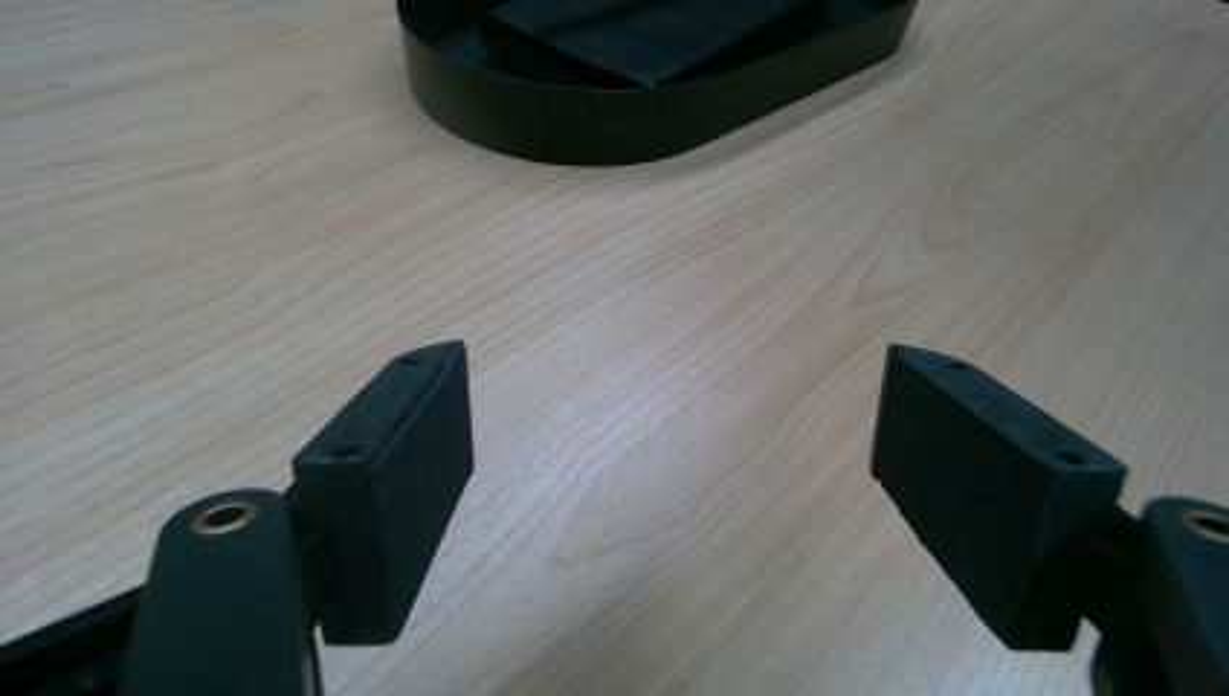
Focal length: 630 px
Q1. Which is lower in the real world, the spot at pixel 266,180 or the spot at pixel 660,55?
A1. It's the spot at pixel 266,180.

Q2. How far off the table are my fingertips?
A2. The drop is 0.048 m.

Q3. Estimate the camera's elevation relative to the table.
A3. It's 0.138 m up.

